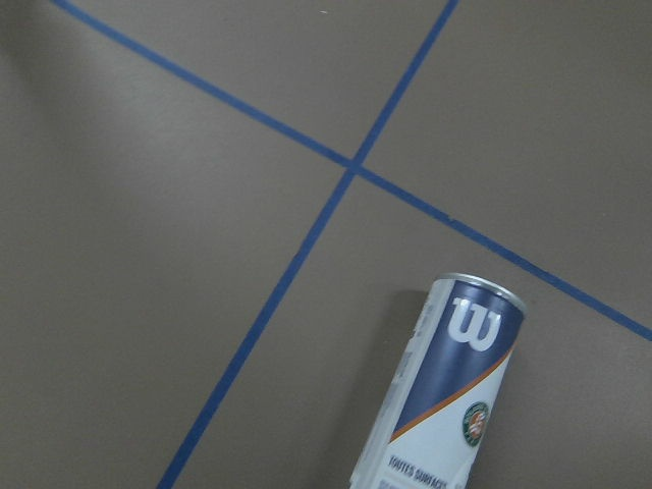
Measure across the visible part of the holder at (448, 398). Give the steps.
Physical span ~ 7.2 cm
Edges: (394, 374), (490, 415)
Span in the image = sqrt((490 - 394)**2 + (415 - 374)**2) = 104 px
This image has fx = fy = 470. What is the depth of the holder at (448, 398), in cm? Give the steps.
Distance = focal length * physical span / span in the image = 470 * 7.2 / 104 = 32.5 cm
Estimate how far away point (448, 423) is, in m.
0.32
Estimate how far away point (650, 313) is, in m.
0.45
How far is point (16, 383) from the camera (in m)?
0.36
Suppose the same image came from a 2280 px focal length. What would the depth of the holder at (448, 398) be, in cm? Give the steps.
Distance = focal length * physical span / span in the image = 2280 * 7.2 / 104 = 157.8 cm
